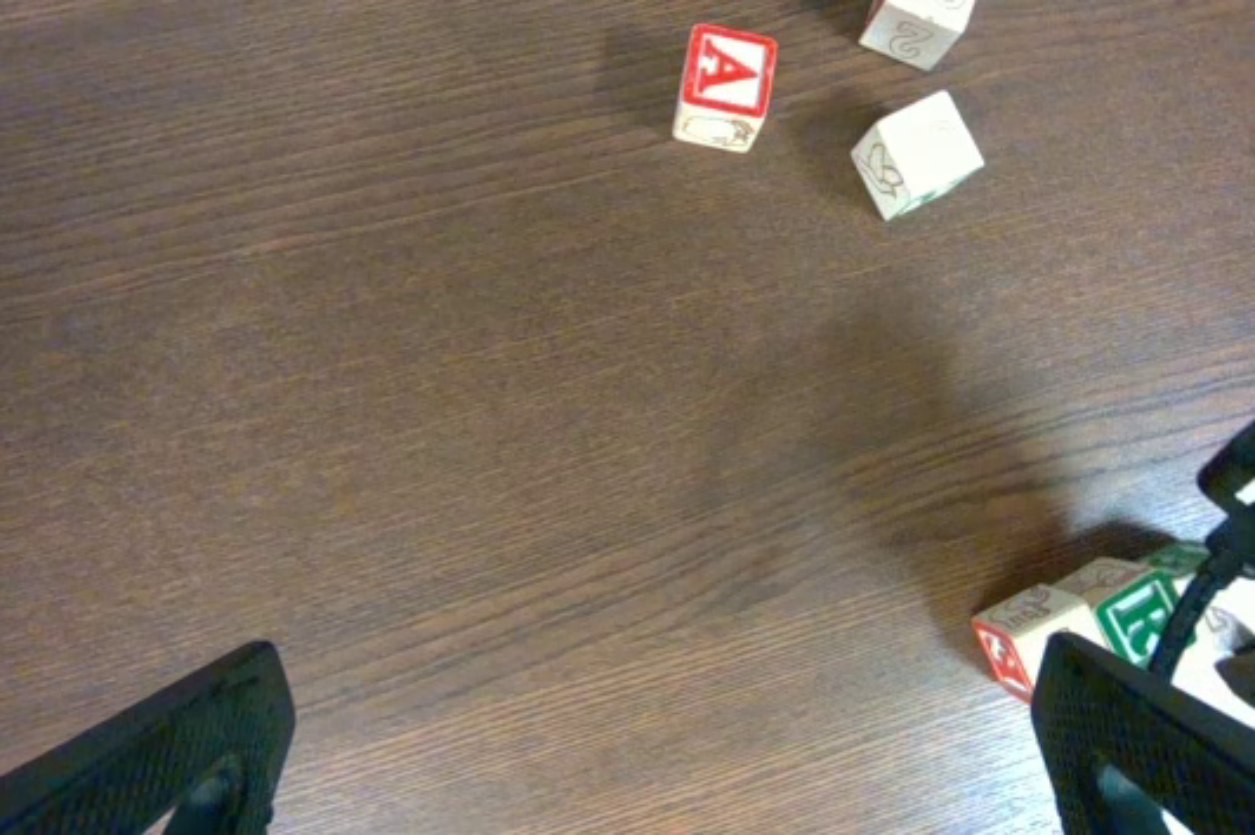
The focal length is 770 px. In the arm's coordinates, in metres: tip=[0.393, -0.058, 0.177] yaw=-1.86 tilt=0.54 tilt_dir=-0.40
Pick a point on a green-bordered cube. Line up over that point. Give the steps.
Green-bordered cube: at (1128, 595)
Where the gripper would land: (629, 546)
Offset right in the image ≈ 0.173 m
Offset up in the image ≈ -0.014 m
Image right, in the arm's axes = (cos(yaw), sin(yaw)) = (cos(-1.86), sin(-1.86)) = (-0.285, -0.958)
Image up, in the arm's axes = (-sin(yaw), cos(yaw)) = (0.958, -0.285)
Move = offset right · image right + offset up · image up = 0.173 · (-0.285, -0.958) + (-0.014) · (0.958, -0.285) = (-0.063, -0.162) m
Goal = tip + move = (0.393, -0.058) + (-0.063, -0.162) = (0.330, -0.220) m
Distance to move = √((-0.063)² + (-0.162)²) = 0.174 m
Lined up to begin with (within 0.02 m)? 0.174 ≥ 0.02, so no
